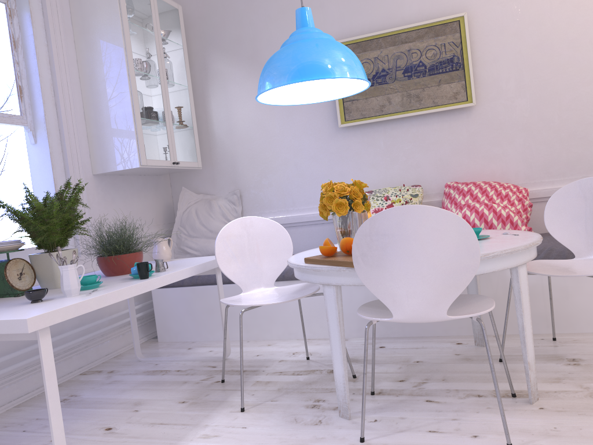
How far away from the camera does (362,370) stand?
262cm

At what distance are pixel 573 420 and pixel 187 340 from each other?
2498 millimetres

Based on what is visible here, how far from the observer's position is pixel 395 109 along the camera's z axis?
368 centimetres

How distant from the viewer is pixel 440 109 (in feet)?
11.7

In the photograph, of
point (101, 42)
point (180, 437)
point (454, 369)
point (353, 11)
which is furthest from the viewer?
point (353, 11)

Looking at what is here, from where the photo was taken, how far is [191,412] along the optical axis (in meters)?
2.34

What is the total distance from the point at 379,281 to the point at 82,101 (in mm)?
2637

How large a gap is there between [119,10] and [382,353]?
8.89ft

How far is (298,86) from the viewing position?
2.76m

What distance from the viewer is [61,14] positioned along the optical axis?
11.0ft

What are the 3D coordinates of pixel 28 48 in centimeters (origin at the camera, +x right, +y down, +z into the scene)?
(-168, -109, 321)

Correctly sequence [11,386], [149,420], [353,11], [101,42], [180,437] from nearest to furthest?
[180,437] < [149,420] < [11,386] < [101,42] < [353,11]

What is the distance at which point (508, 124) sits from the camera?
351 centimetres

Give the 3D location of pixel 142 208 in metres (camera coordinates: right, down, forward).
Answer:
(-1.20, -0.11, 4.01)

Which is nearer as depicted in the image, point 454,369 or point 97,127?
point 454,369

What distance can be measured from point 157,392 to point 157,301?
1.10 metres

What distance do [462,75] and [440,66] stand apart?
6.3 inches

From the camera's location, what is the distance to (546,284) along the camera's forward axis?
283cm

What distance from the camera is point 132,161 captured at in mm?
3404

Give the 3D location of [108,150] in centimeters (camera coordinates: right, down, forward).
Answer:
(-127, -49, 346)

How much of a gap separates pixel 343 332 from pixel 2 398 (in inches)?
74.8

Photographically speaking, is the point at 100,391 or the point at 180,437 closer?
the point at 180,437

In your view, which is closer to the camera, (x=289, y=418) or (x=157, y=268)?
(x=289, y=418)
